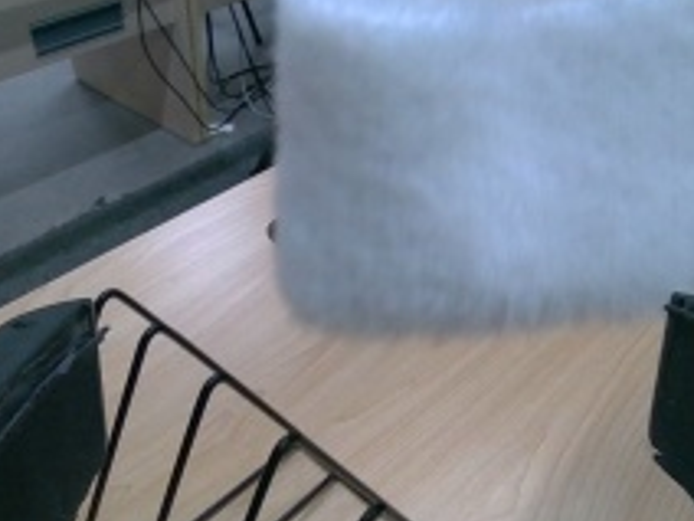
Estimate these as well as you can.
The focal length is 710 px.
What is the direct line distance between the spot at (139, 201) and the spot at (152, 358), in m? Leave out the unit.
1.264
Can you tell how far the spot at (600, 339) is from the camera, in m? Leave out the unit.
0.493
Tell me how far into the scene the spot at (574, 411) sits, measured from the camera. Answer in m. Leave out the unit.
0.442
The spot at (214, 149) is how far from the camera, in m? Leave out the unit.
1.809
